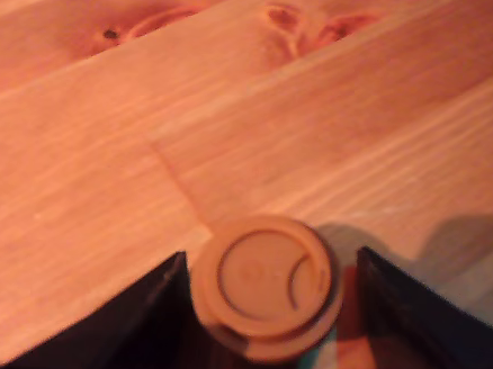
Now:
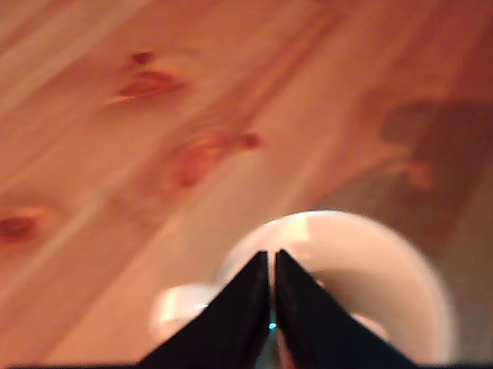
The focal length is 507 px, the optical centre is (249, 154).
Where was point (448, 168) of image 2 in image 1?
out of view
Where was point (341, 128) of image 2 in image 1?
out of view
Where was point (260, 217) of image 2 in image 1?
out of view
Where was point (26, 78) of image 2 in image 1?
out of view
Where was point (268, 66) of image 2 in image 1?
out of view
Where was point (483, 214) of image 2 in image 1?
out of view
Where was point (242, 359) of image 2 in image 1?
on the gripper
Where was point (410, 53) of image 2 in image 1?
out of view
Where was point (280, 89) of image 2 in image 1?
out of view
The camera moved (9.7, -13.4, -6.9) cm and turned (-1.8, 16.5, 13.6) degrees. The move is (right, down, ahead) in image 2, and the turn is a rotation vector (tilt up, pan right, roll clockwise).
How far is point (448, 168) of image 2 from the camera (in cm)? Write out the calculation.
In image 1: out of view, so can't triangulate
Estimated depth ≈ 32.8 cm
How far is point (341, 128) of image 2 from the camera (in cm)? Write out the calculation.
In image 1: out of view, so can't triangulate
Estimated depth ≈ 34.4 cm
